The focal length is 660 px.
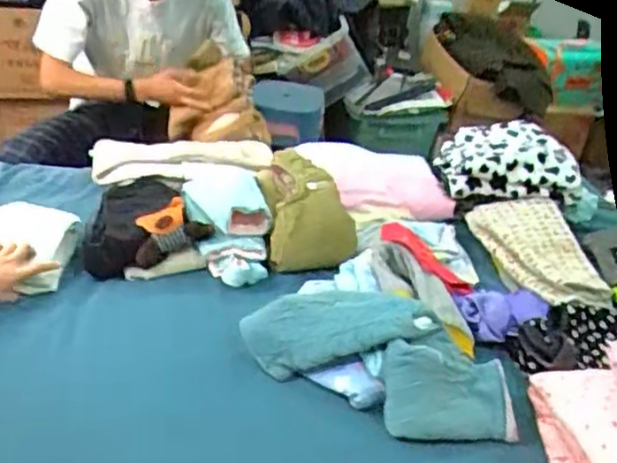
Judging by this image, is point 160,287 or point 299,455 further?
point 160,287

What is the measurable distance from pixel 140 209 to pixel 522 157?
0.832 meters

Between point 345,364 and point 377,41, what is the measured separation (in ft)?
5.846

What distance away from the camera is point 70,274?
1228 mm

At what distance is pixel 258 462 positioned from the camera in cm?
103.6

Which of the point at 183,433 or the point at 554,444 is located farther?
the point at 183,433

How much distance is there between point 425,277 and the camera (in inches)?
45.47

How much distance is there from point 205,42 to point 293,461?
1.273 meters

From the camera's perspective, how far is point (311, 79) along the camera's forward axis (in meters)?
2.460

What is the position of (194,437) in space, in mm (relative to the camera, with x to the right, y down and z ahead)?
(-190, 342, 1091)

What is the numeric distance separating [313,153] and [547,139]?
0.565m

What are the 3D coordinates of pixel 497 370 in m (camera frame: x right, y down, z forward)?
(0.298, 0.220, 1.037)

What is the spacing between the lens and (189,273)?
1.253 meters

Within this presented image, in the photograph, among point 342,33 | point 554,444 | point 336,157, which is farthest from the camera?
point 342,33

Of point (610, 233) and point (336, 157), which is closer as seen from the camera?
point (610, 233)

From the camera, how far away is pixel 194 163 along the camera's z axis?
1451mm

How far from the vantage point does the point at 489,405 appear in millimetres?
1010

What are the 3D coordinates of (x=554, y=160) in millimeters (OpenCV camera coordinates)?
(545, -157, 1455)

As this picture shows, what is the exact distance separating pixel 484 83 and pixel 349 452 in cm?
178.5

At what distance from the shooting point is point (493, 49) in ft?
7.828

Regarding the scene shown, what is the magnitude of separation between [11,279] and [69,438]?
0.286 metres

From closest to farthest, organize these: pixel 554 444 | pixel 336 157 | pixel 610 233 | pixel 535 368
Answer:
pixel 554 444
pixel 535 368
pixel 610 233
pixel 336 157

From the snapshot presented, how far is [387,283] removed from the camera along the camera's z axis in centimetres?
116.5
